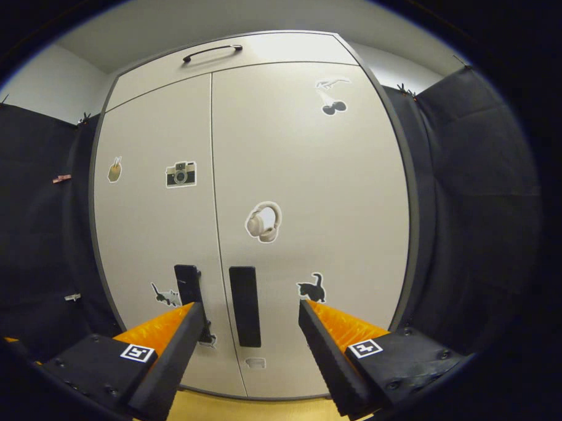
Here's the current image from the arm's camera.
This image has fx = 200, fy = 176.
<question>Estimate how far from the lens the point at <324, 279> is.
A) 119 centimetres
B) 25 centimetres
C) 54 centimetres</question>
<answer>B</answer>
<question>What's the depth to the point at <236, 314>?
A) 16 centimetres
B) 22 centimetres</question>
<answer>B</answer>
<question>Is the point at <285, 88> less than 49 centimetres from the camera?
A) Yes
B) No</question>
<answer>A</answer>
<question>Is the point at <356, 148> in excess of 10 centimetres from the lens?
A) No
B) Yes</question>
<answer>B</answer>
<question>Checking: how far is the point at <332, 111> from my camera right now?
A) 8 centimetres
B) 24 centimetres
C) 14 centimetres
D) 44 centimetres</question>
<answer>B</answer>
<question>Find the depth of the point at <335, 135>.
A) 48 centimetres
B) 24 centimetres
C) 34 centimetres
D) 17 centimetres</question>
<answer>B</answer>
